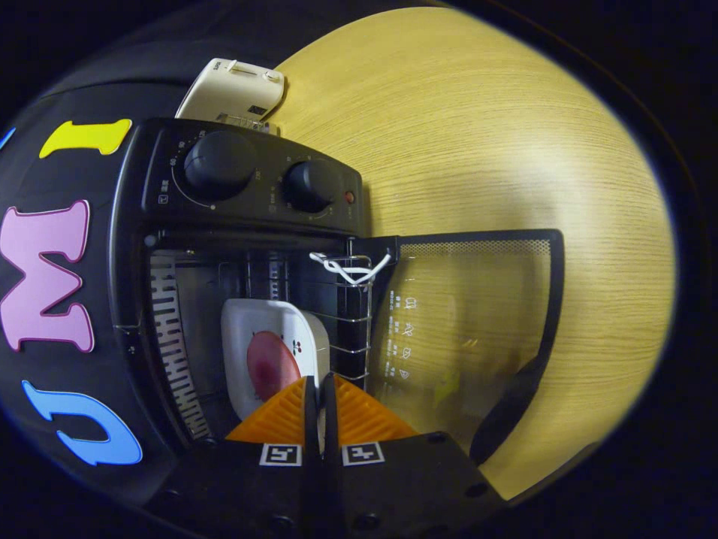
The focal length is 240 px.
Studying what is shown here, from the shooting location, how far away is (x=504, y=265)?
0.496ft

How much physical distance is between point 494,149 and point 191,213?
0.721 ft

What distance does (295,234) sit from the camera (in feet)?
0.493

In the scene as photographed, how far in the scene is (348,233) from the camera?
0.594ft

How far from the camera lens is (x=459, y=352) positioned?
0.163 m

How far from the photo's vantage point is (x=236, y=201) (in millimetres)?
114

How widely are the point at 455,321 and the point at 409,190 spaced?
127 mm

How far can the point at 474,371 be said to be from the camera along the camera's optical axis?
6.07 inches

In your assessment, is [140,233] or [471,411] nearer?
[140,233]

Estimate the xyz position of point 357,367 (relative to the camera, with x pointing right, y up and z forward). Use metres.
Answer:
(0.001, -0.086, 0.171)

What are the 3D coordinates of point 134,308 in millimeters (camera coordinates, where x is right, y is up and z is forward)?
(-103, -21, 74)

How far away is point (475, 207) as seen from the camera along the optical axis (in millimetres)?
165

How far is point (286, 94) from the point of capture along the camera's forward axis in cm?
31.3

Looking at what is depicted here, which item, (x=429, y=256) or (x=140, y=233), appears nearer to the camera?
(x=140, y=233)

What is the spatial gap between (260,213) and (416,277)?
0.412 feet

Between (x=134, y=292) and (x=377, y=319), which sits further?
(x=377, y=319)

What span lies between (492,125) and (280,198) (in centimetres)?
19.5
